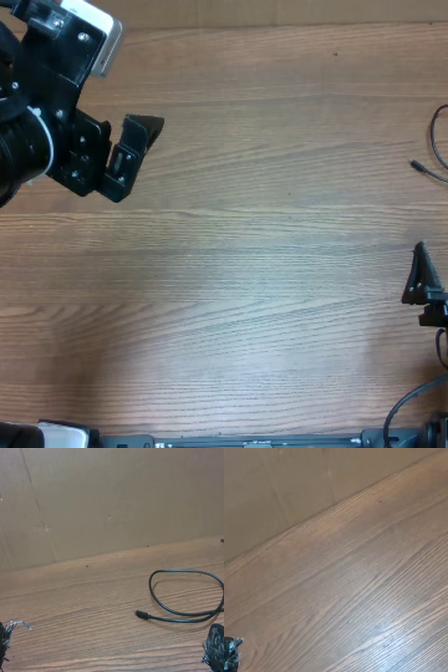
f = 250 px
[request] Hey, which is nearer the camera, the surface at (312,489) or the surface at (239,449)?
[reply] the surface at (239,449)
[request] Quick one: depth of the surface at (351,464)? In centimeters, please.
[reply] 66.6 cm
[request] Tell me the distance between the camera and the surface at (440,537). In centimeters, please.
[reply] 64.3 cm
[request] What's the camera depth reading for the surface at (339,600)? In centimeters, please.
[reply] 59.9 cm
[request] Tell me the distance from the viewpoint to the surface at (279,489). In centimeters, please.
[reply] 61.2 cm
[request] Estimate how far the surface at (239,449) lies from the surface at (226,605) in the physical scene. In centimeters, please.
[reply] 35.8 cm
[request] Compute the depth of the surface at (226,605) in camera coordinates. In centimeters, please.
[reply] 63.3 cm
